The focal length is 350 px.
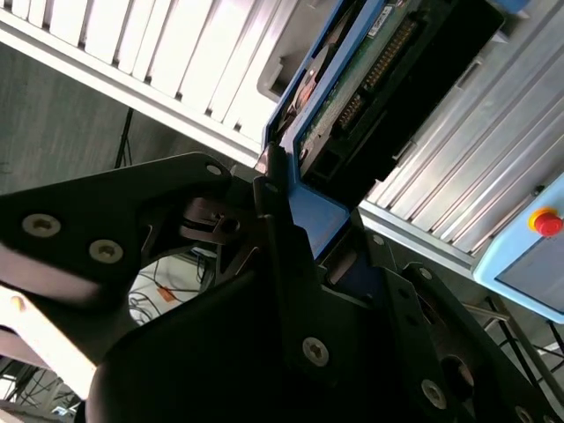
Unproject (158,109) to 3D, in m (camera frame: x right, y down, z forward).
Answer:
(-0.153, -0.123, 0.433)

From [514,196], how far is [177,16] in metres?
0.488

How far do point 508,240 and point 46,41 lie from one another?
62.6cm

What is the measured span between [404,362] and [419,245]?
485 mm

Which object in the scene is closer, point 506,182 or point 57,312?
point 57,312

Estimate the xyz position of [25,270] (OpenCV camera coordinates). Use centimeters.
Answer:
(-4.8, 1.2, 6.5)

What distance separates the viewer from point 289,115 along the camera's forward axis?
0.687 ft

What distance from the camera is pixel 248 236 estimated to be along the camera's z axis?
10.6 centimetres

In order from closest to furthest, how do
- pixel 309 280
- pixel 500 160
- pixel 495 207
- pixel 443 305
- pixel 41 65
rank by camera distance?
pixel 309 280 → pixel 443 305 → pixel 500 160 → pixel 495 207 → pixel 41 65

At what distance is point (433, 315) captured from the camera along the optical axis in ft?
0.373

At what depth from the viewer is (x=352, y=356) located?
0.077 m

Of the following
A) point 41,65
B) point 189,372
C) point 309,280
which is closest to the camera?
point 189,372

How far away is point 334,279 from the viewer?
13.0cm

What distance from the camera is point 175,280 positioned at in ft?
4.883

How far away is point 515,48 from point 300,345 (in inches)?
17.88

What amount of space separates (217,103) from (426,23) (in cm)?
35.0

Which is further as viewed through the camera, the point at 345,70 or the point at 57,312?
the point at 345,70

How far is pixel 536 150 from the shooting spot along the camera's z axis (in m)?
0.443

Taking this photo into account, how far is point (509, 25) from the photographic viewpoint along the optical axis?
0.343 m

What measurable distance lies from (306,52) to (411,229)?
29.0cm

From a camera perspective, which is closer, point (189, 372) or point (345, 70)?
point (189, 372)

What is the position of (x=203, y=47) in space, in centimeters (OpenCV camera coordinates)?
(-8.8, -18.3, 39.4)

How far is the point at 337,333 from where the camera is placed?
0.248 ft
